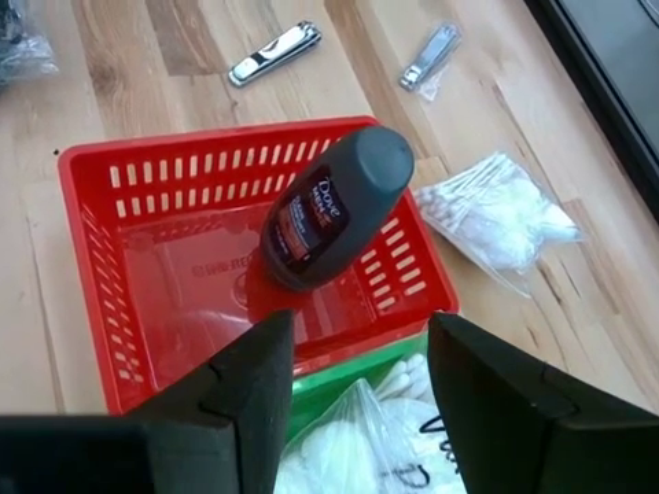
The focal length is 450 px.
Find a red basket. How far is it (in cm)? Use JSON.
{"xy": [170, 196], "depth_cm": 22.5}
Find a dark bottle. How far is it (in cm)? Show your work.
Location: (335, 205)
Opposite edges: (303, 171), (371, 239)
Size in pixels = √((371 - 303)² + (239 - 171)²) = 96 px
Physical size ≈ 3.9 cm
Distance = focal length × physical size / size in pixels = 450 × 3.9 / 96 = 18.3 cm
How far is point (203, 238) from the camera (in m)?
0.241
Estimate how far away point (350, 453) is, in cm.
16.8
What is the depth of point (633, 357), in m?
0.310
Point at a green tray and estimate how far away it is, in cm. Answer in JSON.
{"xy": [316, 390], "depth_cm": 17.6}
